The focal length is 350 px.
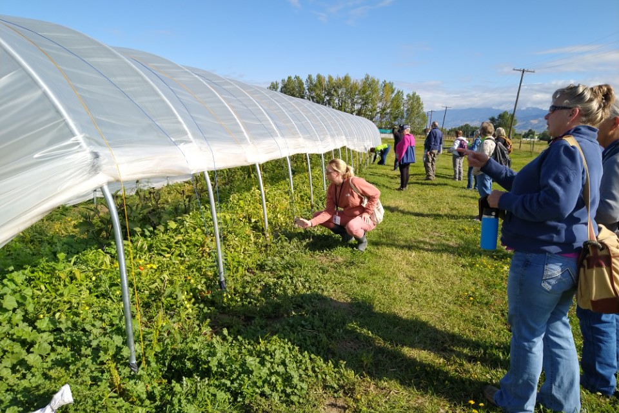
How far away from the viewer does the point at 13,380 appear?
2.19 m

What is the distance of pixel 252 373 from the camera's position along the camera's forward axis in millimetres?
2336

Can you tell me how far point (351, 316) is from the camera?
3.38m

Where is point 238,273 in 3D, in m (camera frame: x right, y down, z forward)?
(-0.80, 0.75, 3.92)

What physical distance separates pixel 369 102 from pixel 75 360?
63891mm

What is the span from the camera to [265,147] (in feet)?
17.8

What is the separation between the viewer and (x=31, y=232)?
4.21 meters

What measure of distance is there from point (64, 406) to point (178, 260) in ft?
6.19

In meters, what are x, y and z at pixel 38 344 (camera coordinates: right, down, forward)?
(-1.94, 0.99, 2.48)

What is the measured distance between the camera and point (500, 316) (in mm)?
3496

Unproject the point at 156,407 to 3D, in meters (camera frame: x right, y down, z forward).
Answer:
(-0.95, 1.25, 2.17)

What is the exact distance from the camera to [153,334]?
260 cm

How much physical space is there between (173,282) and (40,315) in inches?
41.2

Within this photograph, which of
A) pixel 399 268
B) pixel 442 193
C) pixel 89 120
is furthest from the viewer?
pixel 442 193

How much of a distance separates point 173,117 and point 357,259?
287 cm

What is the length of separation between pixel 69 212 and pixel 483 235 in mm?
6237

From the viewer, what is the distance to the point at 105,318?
2732mm

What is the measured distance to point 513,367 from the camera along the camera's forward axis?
6.84ft

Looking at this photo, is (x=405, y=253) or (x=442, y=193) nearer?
(x=405, y=253)

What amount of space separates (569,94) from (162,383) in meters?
2.99

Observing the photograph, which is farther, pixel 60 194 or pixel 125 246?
pixel 125 246

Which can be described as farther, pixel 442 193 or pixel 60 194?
pixel 442 193

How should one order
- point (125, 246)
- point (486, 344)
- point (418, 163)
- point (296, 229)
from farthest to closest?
1. point (418, 163)
2. point (296, 229)
3. point (125, 246)
4. point (486, 344)
